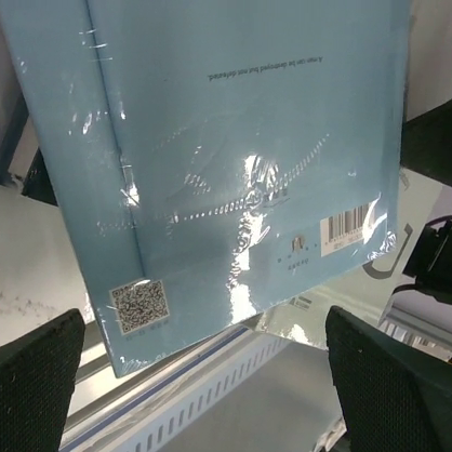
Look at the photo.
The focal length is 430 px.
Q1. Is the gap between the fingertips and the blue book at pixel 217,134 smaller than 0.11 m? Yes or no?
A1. Yes.

